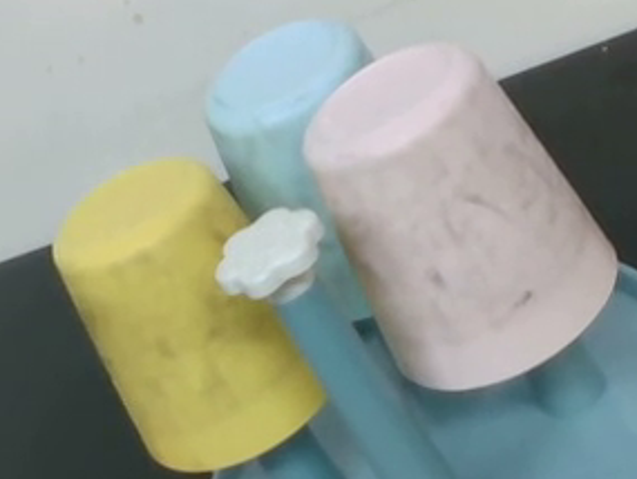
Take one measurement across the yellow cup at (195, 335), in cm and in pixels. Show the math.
Real span: about 9.3 cm
Opposite edges: (119, 175), (254, 458)
Span in the image = sqrt((254 - 119)^2 + (458 - 175)^2) = 314 px
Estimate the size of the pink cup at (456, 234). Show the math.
Real span: about 9.3 cm
Opposite edges: (351, 80), (543, 361)
Span in the image = sqrt((543 - 351)^2 + (361 - 80)^2) = 340 px
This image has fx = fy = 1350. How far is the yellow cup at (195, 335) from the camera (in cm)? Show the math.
Depth = focal length * real span / span in the image = 1350 * 9.3 / 314 = 40.0 cm
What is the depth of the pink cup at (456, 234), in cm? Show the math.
Depth = focal length * real span / span in the image = 1350 * 9.3 / 340 = 36.9 cm
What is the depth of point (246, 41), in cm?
59.5
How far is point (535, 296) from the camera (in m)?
0.362
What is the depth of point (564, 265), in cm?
36.5
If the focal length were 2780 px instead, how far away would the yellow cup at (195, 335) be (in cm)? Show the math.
Depth = focal length * real span / span in the image = 2780 * 9.3 / 314 = 82.3 cm
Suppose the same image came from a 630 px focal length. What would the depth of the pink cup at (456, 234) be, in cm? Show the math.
Depth = focal length * real span / span in the image = 630 * 9.3 / 340 = 17.2 cm
